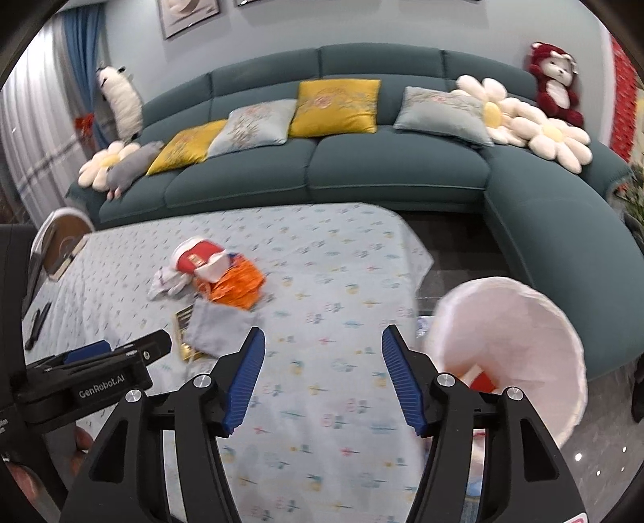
- which nearer the teal corner sofa at (362,169) or the white-lined bin at (523,322): white-lined bin
- larger camera distance the spot at pixel (131,230) or the spot at pixel (432,431): spot at pixel (131,230)
- measured depth of the spot at pixel (225,98) (m): 1.195
- the teal corner sofa at (362,169) to the white-lined bin at (523,322) straight line (m): 0.709
